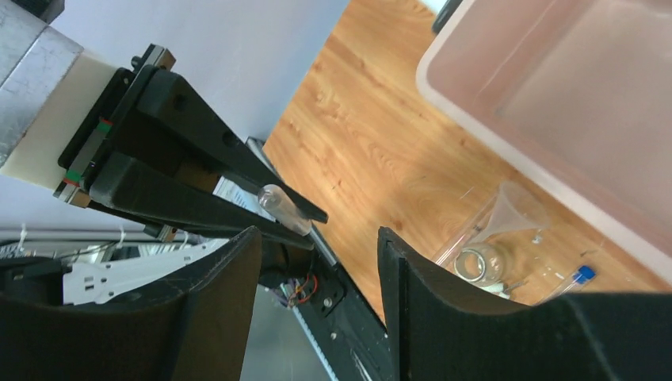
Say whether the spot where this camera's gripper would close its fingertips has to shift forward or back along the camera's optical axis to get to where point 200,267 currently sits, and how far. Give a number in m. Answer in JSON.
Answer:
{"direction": "back", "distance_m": 0.053}

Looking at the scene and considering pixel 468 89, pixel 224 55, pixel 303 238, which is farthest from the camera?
pixel 224 55

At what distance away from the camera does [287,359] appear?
23.33 inches

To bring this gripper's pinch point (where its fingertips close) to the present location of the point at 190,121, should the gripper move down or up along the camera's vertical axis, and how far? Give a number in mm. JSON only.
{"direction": "up", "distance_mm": 51}

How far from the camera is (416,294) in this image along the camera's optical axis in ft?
0.26

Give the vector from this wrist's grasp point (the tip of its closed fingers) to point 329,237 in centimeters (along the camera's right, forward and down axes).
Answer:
(0.0, 41.8, 6.2)

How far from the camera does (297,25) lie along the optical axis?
0.64 metres

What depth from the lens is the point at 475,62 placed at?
35.0 centimetres

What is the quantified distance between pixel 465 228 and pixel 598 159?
15.3 cm

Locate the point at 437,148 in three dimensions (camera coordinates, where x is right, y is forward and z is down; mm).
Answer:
(141, 460, -55)

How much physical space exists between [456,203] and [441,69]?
178 millimetres

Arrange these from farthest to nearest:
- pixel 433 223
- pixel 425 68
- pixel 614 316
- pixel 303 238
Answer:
pixel 433 223 > pixel 425 68 > pixel 303 238 > pixel 614 316

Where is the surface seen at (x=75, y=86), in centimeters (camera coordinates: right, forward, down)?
(-10.0, 13.2, -4.0)

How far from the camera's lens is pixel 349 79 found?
0.58 metres

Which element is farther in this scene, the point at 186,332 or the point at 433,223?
the point at 433,223

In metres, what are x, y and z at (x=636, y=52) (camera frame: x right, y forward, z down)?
(0.297, 0.330, -0.132)

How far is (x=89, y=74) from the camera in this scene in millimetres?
135

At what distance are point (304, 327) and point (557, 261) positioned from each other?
15.40 inches

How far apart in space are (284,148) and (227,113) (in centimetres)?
13.8

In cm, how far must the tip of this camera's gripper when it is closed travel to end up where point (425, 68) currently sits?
23.7

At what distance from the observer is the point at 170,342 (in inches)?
2.56

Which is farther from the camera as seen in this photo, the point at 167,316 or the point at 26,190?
the point at 26,190

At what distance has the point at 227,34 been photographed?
0.58 meters

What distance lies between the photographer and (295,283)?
1.890 ft

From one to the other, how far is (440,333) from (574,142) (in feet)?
1.26

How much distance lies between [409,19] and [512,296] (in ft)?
1.34

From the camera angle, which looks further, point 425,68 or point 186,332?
point 425,68
